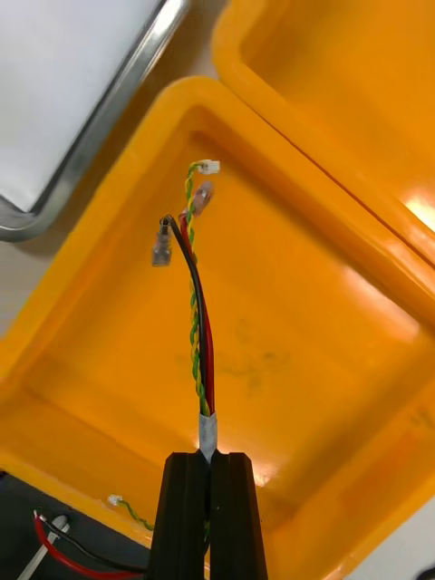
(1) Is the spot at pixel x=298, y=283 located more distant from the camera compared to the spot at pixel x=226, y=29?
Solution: yep
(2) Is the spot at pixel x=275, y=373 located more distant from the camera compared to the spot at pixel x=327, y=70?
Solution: yep
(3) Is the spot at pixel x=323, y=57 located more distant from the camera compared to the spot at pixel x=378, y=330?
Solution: nope
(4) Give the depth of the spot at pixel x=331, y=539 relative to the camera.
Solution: 12.6 inches
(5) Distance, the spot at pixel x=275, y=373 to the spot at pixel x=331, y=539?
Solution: 6.2 inches
